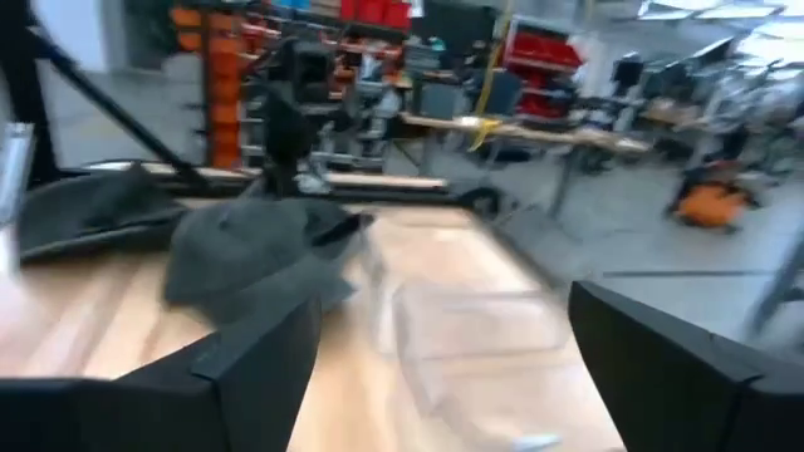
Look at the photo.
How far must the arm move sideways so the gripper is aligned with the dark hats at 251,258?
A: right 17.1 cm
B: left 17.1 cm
B
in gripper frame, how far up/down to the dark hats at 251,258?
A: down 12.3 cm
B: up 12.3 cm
A
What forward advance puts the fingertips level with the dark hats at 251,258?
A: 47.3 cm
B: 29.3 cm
B
